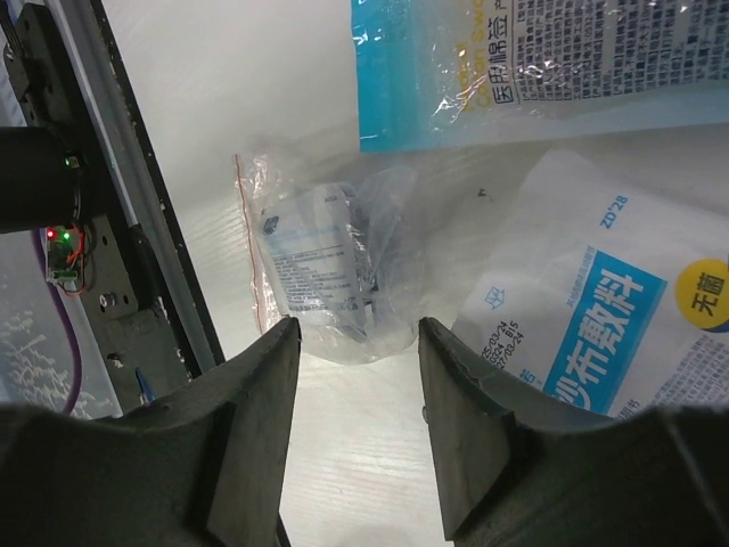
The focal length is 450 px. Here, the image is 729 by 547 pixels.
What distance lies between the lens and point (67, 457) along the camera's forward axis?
0.037 meters

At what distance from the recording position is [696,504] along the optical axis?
33 mm

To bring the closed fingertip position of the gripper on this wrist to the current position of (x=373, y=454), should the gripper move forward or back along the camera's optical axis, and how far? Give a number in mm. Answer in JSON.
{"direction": "forward", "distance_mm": 54}

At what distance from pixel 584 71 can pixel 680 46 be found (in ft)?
0.064

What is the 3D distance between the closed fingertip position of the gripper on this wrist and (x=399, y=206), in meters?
0.043

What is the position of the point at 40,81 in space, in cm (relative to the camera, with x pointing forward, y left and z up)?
(28.3, 20.8, 12.4)

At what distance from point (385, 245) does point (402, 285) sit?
16 millimetres

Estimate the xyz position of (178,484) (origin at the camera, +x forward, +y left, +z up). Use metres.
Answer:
(0.055, 0.023, -0.026)

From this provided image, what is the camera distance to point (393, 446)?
0.637ft

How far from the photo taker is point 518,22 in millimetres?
115

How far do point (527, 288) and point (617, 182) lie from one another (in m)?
0.036

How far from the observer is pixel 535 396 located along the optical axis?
0.083m

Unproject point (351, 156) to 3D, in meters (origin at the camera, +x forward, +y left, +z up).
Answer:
(0.168, 0.005, 0.045)

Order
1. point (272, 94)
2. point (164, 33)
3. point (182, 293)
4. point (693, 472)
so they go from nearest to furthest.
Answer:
1. point (693, 472)
2. point (272, 94)
3. point (164, 33)
4. point (182, 293)

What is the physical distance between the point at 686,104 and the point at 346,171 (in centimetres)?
10.7

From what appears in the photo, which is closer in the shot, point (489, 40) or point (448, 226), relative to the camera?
point (489, 40)

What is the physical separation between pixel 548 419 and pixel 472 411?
0.66 inches

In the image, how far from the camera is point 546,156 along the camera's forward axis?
0.122 metres

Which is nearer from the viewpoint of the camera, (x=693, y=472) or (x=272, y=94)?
(x=693, y=472)

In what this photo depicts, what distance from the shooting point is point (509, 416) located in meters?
0.068

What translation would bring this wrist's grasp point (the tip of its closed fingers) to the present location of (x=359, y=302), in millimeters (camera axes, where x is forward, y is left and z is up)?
(5, 0, 7)

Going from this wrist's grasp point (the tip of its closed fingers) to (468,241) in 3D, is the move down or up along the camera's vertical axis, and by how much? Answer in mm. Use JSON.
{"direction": "up", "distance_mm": 28}

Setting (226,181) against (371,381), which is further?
(226,181)

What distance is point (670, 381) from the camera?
0.109 meters

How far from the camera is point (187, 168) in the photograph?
0.762 feet

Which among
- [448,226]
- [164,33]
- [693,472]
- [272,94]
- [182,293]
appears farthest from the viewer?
[182,293]
